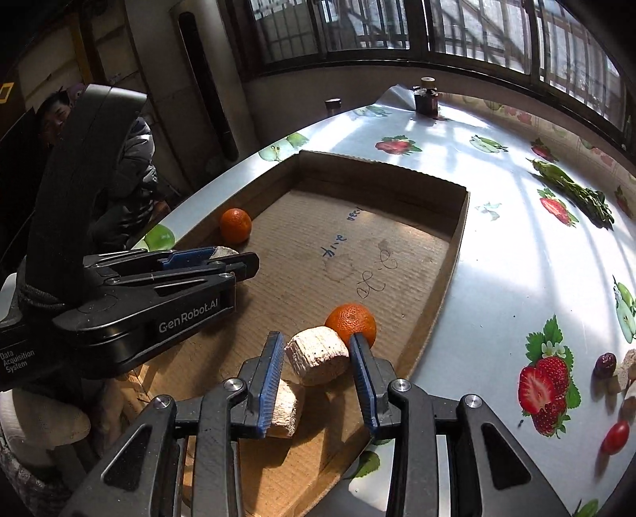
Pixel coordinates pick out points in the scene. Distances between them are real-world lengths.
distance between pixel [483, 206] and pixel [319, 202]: 18.3 cm
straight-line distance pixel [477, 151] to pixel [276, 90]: 160.7 cm
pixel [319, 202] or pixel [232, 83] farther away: pixel [232, 83]
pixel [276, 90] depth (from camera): 134.3 cm
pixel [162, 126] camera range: 125.8 cm
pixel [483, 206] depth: 21.3 cm
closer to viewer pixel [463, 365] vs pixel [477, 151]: pixel [463, 365]
